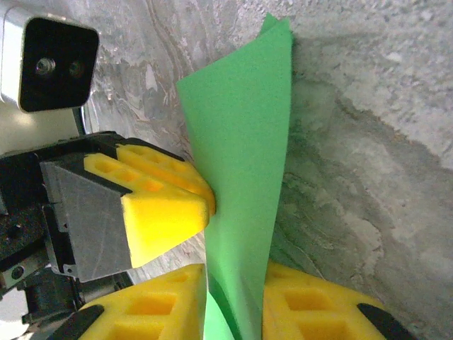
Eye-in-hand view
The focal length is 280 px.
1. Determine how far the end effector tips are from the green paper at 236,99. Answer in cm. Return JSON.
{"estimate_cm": 6.2}
